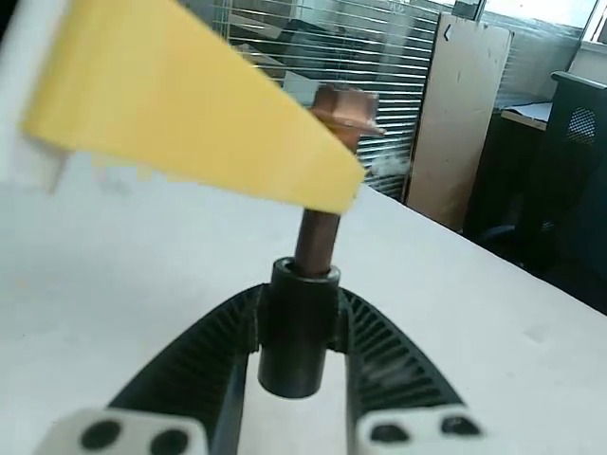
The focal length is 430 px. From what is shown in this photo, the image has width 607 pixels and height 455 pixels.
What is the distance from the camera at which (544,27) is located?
1635 millimetres

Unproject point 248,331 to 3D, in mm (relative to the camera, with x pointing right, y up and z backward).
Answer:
(-17, -27, -113)

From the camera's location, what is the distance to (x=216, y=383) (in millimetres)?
89

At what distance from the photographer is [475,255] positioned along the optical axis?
0.48 meters

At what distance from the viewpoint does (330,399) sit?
10.47 inches

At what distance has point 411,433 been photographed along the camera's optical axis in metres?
0.07

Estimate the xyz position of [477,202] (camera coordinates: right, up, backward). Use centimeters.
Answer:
(72.4, 11.1, -187.7)

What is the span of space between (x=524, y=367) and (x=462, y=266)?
138 millimetres

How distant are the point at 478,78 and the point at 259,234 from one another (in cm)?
123.9

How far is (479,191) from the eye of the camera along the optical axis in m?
1.86

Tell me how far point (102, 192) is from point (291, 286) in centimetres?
39.5

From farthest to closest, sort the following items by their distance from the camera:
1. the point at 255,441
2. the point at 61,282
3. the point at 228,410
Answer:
the point at 61,282
the point at 255,441
the point at 228,410

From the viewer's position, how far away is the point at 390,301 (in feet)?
1.21

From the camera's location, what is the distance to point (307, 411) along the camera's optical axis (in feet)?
0.83

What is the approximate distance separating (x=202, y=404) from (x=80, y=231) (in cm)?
34.5

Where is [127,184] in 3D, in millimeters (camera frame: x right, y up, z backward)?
(-204, 48, -473)

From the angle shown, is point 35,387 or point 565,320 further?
point 565,320

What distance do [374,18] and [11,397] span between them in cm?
113.0

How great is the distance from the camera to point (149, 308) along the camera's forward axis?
0.31m

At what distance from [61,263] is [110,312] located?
0.07m

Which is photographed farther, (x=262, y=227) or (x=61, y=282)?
(x=262, y=227)

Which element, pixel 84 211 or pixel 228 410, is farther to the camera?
pixel 84 211

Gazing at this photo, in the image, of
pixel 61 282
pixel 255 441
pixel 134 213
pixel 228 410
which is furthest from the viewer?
pixel 134 213
